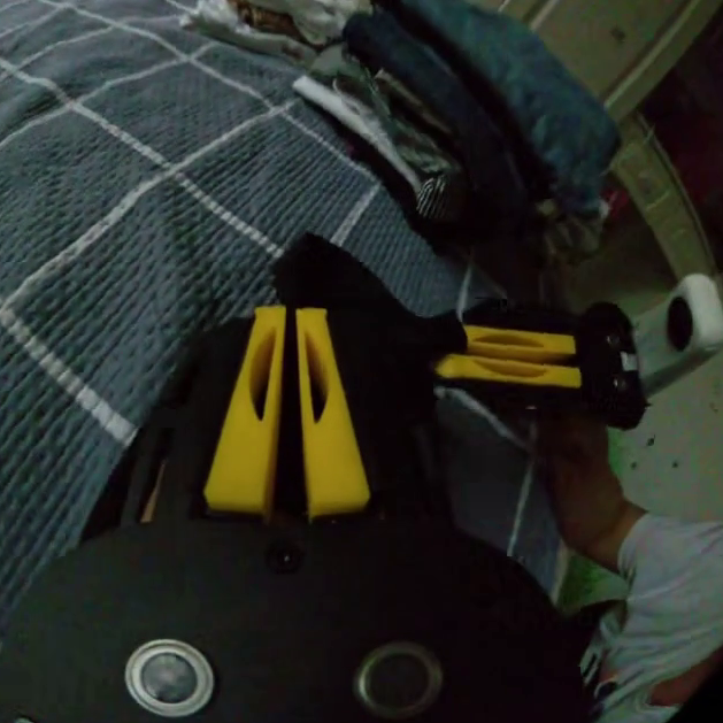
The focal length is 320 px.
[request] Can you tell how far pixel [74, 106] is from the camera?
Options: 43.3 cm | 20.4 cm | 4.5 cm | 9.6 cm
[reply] 20.4 cm
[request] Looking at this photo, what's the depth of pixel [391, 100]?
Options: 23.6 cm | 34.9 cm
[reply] 34.9 cm
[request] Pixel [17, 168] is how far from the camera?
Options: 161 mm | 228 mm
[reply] 161 mm
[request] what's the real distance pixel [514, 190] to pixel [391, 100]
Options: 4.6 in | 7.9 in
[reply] 7.9 in
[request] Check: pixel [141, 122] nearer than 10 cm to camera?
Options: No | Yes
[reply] No
